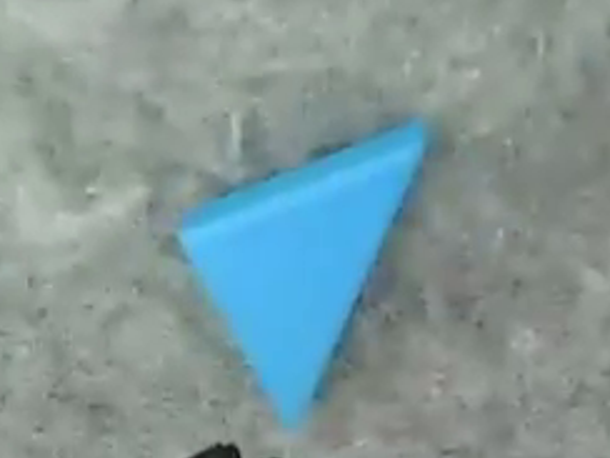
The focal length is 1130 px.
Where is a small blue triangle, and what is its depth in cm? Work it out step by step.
Pixel: (283, 251)
Endpoints: (204, 206), (365, 279)
Size in pixels = √((365 − 204)² + (279 − 206)²) = 177 px
Physical size ≈ 2.3 cm
Depth = focal length × physical size / size in pixels = 1130 × 2.3 / 177 = 14.7 cm
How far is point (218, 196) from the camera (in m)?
0.156
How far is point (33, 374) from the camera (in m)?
0.174
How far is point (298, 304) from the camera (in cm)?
15.2
